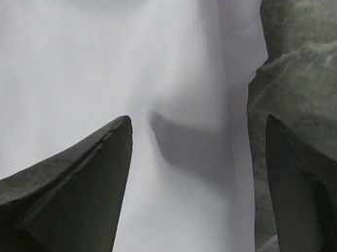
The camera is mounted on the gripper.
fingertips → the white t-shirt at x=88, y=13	2.7 inches
